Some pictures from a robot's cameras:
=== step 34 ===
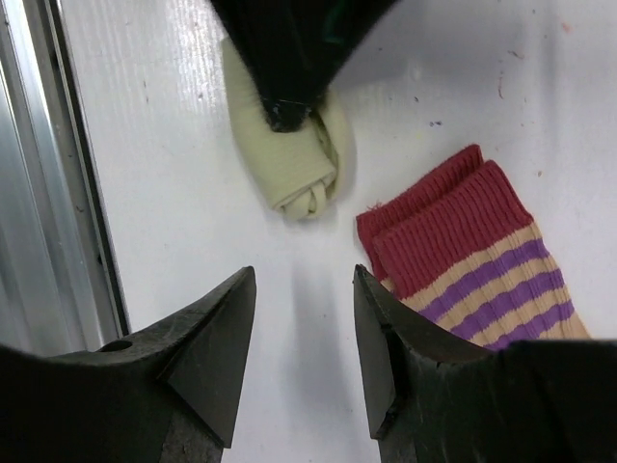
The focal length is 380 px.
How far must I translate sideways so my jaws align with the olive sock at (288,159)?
0.3 in left
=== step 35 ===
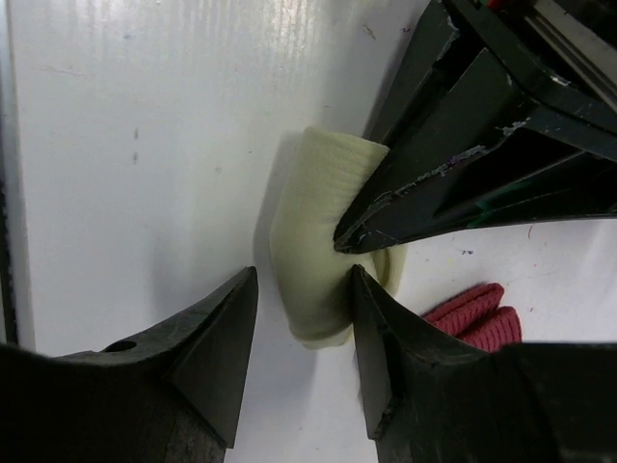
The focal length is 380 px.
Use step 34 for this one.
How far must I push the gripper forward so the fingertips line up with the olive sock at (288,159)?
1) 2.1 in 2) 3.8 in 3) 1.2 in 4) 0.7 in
1)
